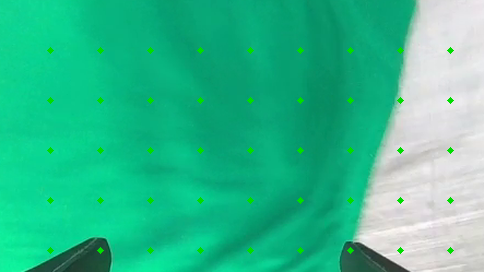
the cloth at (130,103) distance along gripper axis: 73 mm.
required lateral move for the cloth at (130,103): Left.
